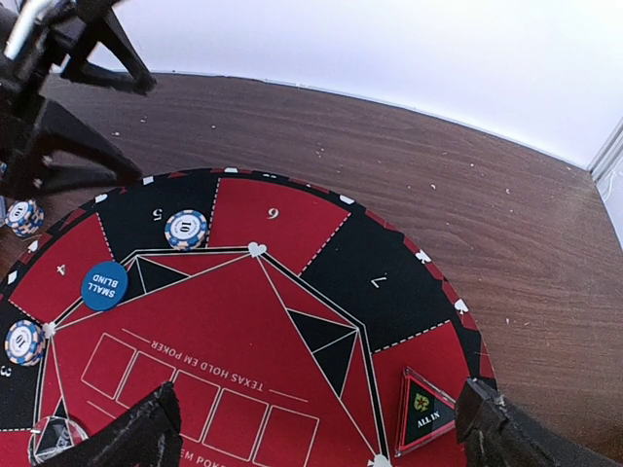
<question>Advance the TCP 3.6 inches along its approach direction: would it remain short of the chip at [187, 226]?</question>
<answer>Yes.</answer>
<question>Along the approach axis, how far is the blue button disc at [104, 284] ahead of the jaws in inches? A rough figure will do.</question>
<answer>6</answer>
<question>What's the lateral misalignment of the blue button disc at [104, 284] relative to the jaws in inches? A rough figure will do. Use signs: + is left.</question>
<answer>7</answer>
